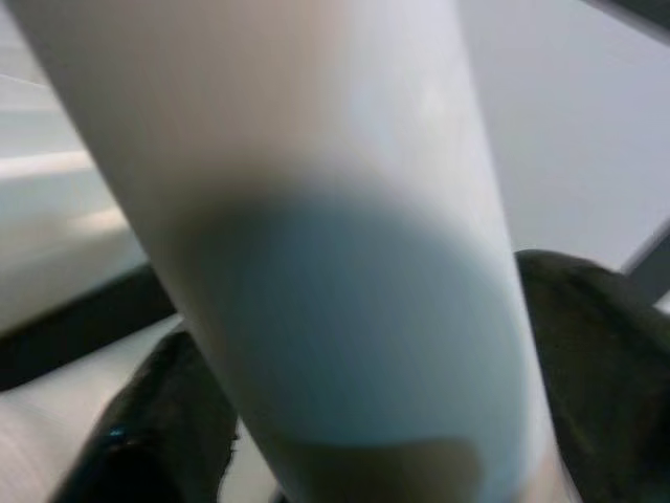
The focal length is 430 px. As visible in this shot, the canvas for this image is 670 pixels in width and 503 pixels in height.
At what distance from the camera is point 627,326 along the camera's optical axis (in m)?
0.063

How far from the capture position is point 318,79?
46 millimetres

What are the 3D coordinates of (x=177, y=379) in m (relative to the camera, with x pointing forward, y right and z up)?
(0.067, -0.025, -0.021)

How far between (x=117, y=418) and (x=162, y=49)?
5.2 centimetres

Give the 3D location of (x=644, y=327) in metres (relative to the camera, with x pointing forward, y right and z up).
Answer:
(0.061, 0.045, -0.012)

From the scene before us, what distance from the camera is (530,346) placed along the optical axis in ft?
0.212

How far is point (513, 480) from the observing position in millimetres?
62

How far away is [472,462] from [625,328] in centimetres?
3.0

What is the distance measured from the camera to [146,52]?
1.75 inches

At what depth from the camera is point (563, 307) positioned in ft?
0.236

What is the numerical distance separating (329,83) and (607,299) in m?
0.055

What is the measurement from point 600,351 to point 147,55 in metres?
0.074

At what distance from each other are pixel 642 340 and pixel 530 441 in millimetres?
22

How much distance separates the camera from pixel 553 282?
0.075 meters

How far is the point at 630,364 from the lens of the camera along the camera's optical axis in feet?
0.198

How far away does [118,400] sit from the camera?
6.7 centimetres

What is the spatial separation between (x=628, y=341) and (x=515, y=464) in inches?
0.97

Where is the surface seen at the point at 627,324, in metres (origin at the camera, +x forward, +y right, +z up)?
(0.063, 0.044, -0.012)
